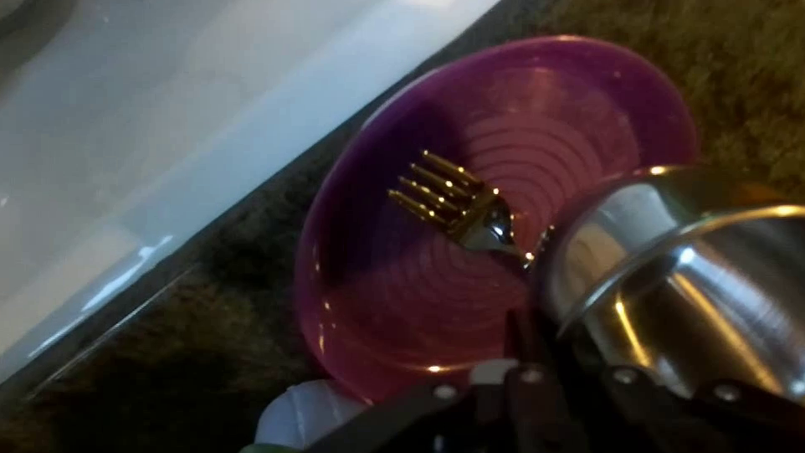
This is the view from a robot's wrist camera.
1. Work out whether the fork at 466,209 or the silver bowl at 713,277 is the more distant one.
Looks like the fork.
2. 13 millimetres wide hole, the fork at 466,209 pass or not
no
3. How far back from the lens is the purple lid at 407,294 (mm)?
279 millimetres or so.
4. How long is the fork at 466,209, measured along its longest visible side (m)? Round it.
Maybe 0.06 metres.
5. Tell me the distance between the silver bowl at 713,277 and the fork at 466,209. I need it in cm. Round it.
About 10 centimetres, straight-line.
